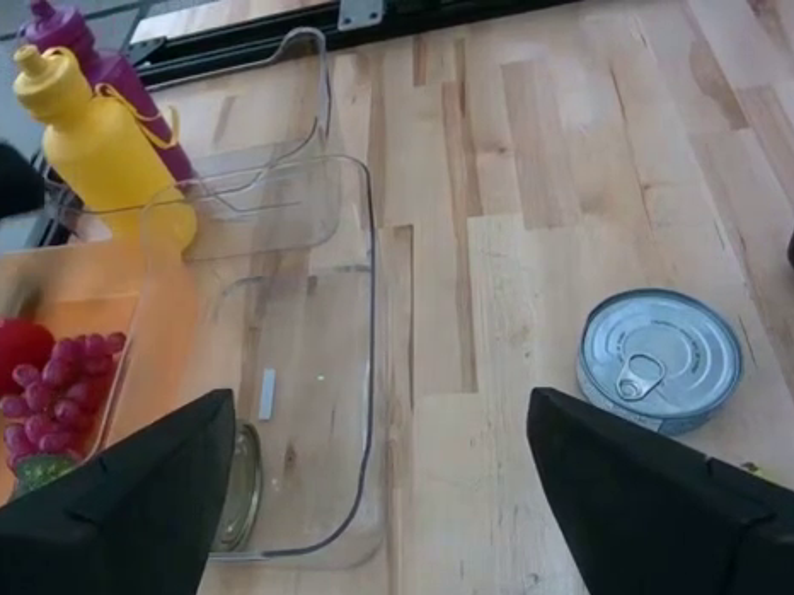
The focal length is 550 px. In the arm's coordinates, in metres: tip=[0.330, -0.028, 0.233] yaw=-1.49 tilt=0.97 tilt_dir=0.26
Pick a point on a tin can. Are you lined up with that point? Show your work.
Tin can: pixel (661, 357)
Spot straight below the gripper: (467, 589)
Error right in the picture ≈ 0.129 m
Error up in the picture ≈ 0.114 m
Picture right, in the arm's axes = (cos(yaw), sin(yaw)) = (cos(-1.49), sin(-1.49)) = (0.081, -0.997)
Picture up, in the arm's axes = (-sin(yaw), cos(yaw)) = (0.997, 0.081)
Move = error right × picture right + error up × picture up = 0.129 × (0.081, -0.997) + 0.114 × (0.997, 0.081) = (0.124, -0.119) m
Goal = tip + move = (0.330, -0.028) + (0.124, -0.119) = (0.454, -0.147) m
Length of the move = √(0.124² + (-0.119)²) = 0.172 m
Lined up (within 0.02 m)? 0.172 ≥ 0.02, so no
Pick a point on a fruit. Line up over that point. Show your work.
Fruit: pixel (14, 343)
Spot straight below the gripper: (467, 589)
Error right in the picture ≈ -0.322 m
Error up in the picture ≈ 0.176 m
Picture right, in the arm's axes = (cos(yaw), sin(yaw)) = (cos(-1.49), sin(-1.49)) = (0.081, -0.997)
Picture up, in the arm's axes = (-sin(yaw), cos(yaw)) = (0.997, 0.081)
Move = error right × picture right + error up × picture up = -0.322 × (0.081, -0.997) + 0.176 × (0.997, 0.081) = (0.149, 0.335) m
Goal = tip + move = (0.330, -0.028) + (0.149, 0.335) = (0.479, 0.307) m
Length of the move = √(0.149² + 0.335²) = 0.367 m
Lined up before moving (within 0.02 m)? 0.367 ≥ 0.02, so no
